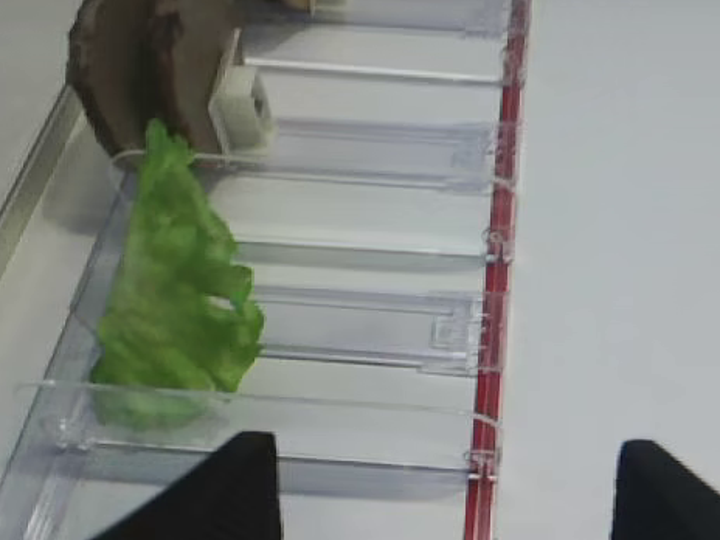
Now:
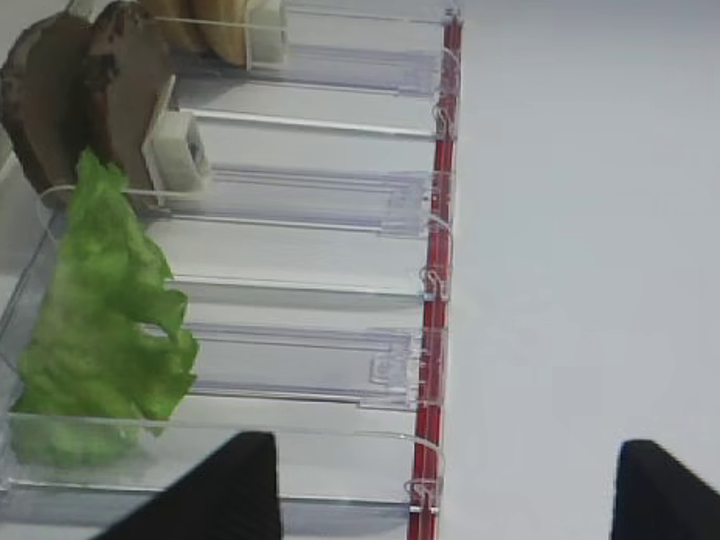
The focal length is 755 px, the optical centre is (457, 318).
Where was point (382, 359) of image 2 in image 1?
[444, 323]
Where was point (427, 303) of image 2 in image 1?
[489, 265]
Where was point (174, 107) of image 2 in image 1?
[239, 62]
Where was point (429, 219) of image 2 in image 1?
[492, 178]
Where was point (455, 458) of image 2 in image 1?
[514, 427]
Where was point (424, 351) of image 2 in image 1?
[485, 315]
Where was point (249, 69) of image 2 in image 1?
[313, 12]
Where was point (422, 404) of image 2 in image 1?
[482, 370]
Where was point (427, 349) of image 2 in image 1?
[488, 314]
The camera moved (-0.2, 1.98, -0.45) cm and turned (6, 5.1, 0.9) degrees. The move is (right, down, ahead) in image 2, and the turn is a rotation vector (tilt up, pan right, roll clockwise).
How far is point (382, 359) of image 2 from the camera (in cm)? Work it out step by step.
Same point in image 1: (444, 323)
Lens distortion: small
With the camera's turn undone = (444, 323) rotated by (-6, -5.1, -0.9) degrees = (377, 403)
Shift in y = 403 - 359 = 44 px
Pixels from centre = 403 - 318 = 85 px
Depth = (focal length × move down - pixels from centre × move ahead) / shift = (755 × 1.98 - 85 × (-0.45)) / 44 = (1494.9 - (-38.25)) / 44 = 1533.15 / 44 = 34.8 cm
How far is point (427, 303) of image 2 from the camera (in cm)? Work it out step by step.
Same point in image 1: (489, 265)
Lens distortion: small
With the camera's turn undone = (489, 265) rotated by (-6, -5.1, -0.9) degrees = (421, 344)
Shift in y = 344 - 303 = 41 px
Pixels from centre = 344 - 318 = 26 px
Depth = (focal length × move down - pixels from centre × move ahead) / shift = (755 × 1.98 - 26 × (-0.45)) / 41 = (1494.9 - (-11.7)) / 41 = 1506.6 / 41 = 36.7 cm
